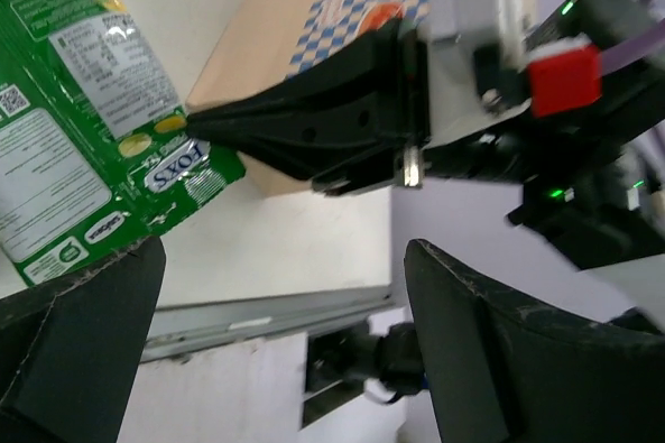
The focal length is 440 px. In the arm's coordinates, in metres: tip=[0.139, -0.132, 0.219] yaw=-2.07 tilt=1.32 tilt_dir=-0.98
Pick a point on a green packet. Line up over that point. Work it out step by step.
Green packet: pixel (73, 157)
Where the gripper would land: (31, 248)
Gap right in the image ≈ 0.009 m
Gap up in the image ≈ 0.047 m
Image right, in the arm's axes = (cos(yaw), sin(yaw)) = (cos(-2.07), sin(-2.07)) = (-0.479, -0.878)
Image up, in the arm's axes = (-sin(yaw), cos(yaw)) = (0.878, -0.479)
Move = gap right · image right + gap up · image up = 0.009 · (-0.479, -0.878) + 0.047 · (0.878, -0.479) = (0.037, -0.030) m
Target = tip + move = (0.139, -0.132) + (0.037, -0.030) = (0.176, -0.162) m
Distance to move = √(0.037² + (-0.030)²) = 0.048 m
Lined up before moving (within 0.02 m)? 0.048 ≥ 0.02, so no
